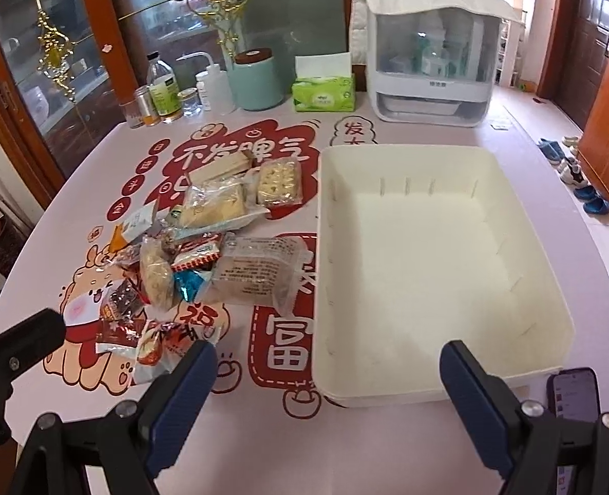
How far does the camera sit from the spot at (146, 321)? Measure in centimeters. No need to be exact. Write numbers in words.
thirty-seven centimetres
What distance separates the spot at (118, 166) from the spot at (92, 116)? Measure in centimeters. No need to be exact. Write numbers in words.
one hundred twenty-six centimetres
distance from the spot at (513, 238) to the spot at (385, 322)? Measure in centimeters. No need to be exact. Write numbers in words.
nineteen centimetres
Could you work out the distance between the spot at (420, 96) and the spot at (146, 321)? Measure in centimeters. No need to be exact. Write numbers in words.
fifty-nine centimetres
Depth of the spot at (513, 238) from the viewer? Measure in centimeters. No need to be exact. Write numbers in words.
thirty-two centimetres
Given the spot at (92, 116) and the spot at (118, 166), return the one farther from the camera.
the spot at (92, 116)
